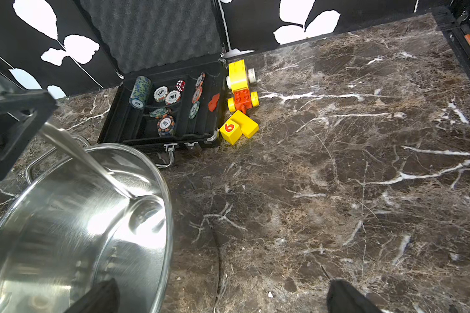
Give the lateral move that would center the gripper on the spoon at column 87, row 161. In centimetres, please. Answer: 16.9 centimetres left
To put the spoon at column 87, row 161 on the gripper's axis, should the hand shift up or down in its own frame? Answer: Down
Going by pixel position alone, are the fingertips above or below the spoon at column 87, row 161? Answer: Below
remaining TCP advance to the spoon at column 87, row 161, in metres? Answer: Approximately 0.183 metres
